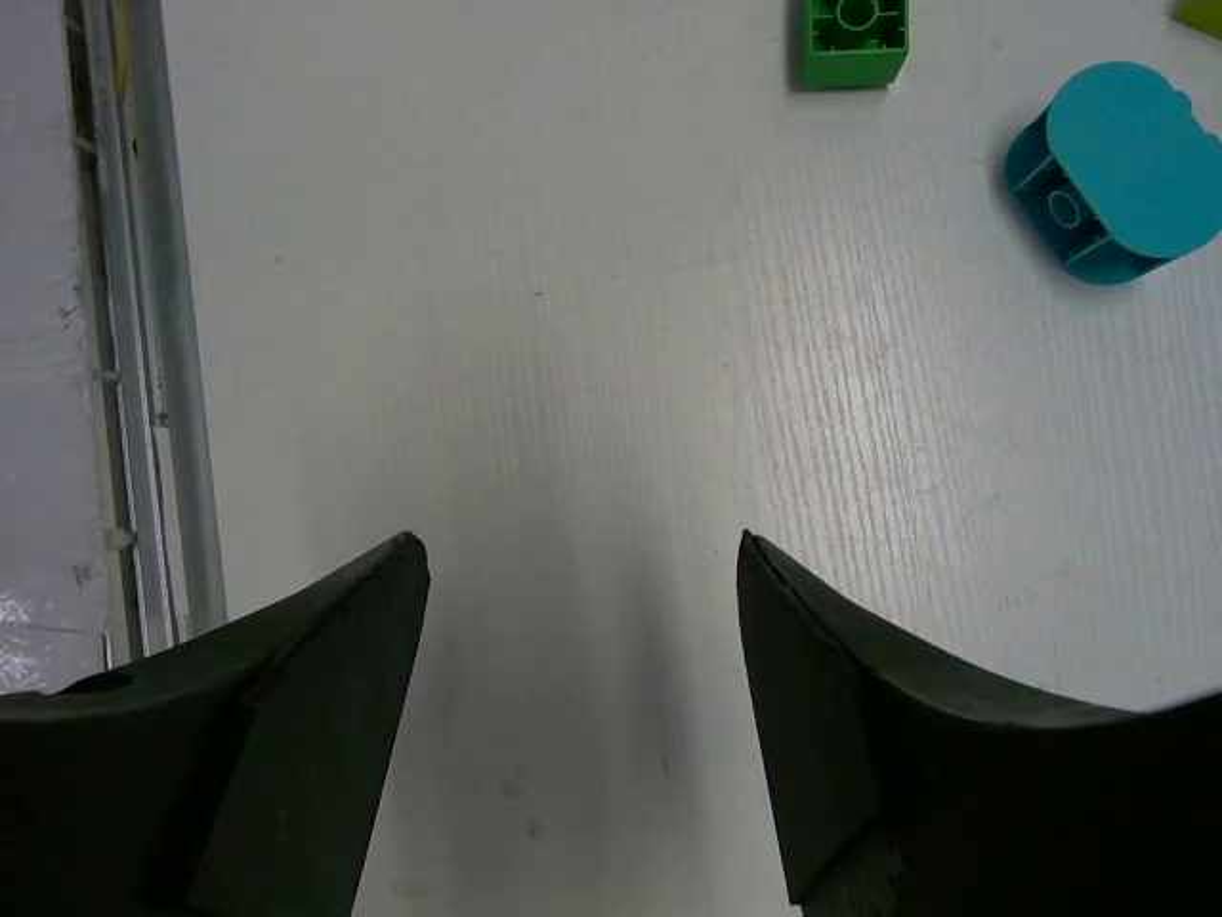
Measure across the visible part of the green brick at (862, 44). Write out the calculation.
Actual size ≈ 3.5 cm
Edge pixels: (799, 44), (907, 44)
Size in the image = 907 - 799 = 108 px
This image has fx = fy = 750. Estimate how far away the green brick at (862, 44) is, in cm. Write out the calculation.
Depth = focal length · actual size / size in the image = 750 · 3.5 / 108 = 24.3 cm
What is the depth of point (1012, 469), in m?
0.250
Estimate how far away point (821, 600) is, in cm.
10.8
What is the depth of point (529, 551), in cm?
26.7
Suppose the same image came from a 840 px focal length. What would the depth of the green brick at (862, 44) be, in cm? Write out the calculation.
Depth = focal length · actual size / size in the image = 840 · 3.5 / 108 = 27.2 cm
